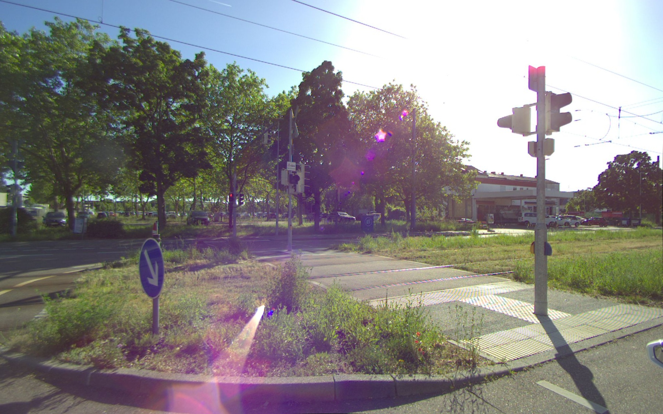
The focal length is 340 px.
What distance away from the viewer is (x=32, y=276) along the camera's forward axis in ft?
25.0

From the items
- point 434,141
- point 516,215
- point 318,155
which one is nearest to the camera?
point 318,155

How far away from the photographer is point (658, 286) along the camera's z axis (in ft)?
20.7

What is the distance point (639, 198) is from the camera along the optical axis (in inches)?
2223

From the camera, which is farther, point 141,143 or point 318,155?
point 318,155

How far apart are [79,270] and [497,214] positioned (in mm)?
54712

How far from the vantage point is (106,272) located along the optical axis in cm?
789

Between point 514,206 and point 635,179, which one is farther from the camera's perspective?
point 635,179

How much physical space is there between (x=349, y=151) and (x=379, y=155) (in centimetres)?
375

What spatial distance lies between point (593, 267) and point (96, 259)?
13813mm

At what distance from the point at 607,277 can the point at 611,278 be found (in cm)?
20

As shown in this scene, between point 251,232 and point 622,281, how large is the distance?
74.3 ft

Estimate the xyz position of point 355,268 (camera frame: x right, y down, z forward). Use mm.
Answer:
(541, 1463, 8781)

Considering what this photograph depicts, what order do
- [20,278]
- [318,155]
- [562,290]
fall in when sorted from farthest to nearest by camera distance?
[318,155], [20,278], [562,290]

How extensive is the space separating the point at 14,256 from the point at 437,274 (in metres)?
13.9

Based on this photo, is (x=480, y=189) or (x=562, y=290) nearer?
(x=562, y=290)

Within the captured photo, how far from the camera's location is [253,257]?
11.1 m

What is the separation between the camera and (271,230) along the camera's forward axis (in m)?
26.8

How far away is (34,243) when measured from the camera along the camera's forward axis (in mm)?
18093

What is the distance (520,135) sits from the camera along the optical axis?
5205 mm

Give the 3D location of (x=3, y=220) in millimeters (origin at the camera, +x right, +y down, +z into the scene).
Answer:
(-20436, 688, 21032)

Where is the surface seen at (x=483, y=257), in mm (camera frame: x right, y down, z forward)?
(4783, 1492, 10901)

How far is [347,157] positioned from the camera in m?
27.4
